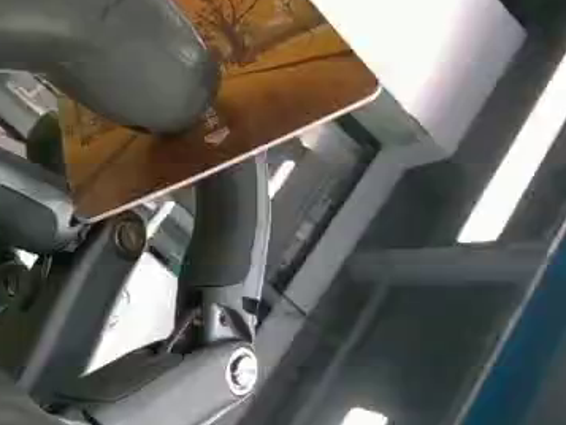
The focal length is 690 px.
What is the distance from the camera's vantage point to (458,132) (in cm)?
367.0

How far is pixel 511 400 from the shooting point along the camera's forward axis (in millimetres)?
1973

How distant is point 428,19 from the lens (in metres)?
3.650

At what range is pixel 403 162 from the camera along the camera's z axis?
385.8cm

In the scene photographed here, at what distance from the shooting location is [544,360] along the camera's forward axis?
2.054 m

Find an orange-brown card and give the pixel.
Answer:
(248,73)

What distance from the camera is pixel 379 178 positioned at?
372.4 centimetres
